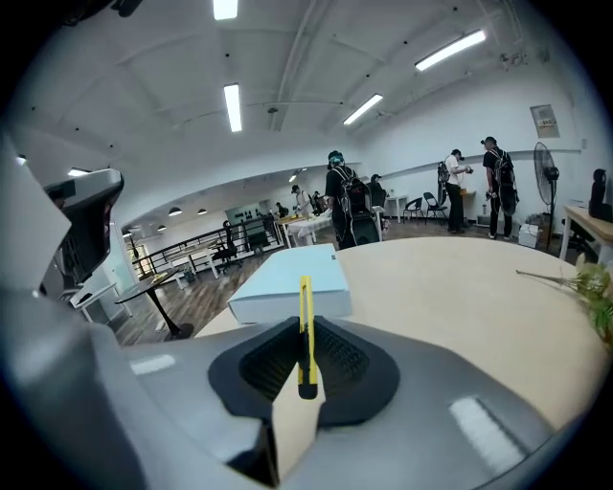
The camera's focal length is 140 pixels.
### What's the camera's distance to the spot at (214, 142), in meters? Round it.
About 2.9 m.

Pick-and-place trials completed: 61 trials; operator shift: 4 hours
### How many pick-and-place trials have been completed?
61 trials

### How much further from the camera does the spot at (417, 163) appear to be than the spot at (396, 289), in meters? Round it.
About 2.6 m.

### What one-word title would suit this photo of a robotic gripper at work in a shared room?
Workspace

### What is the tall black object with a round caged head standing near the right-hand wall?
A standing fan

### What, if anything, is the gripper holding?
The gripper is holding a slim yellow and black utility knife.

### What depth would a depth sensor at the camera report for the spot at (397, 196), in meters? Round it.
About 3.6 m.

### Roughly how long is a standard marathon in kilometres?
About 42 kilometres

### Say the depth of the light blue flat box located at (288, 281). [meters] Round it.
About 0.3 m.

